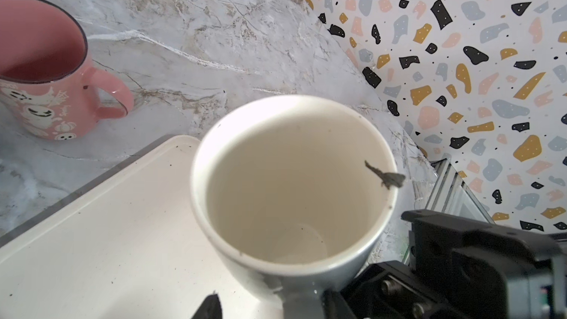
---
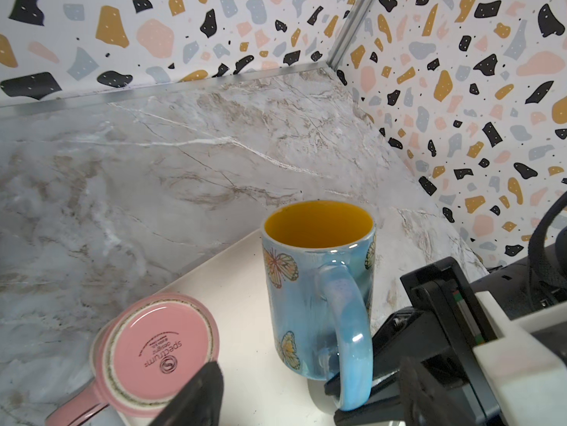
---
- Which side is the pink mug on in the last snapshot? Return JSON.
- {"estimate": "left"}
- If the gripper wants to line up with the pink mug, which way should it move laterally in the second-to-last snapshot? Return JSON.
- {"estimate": "left"}
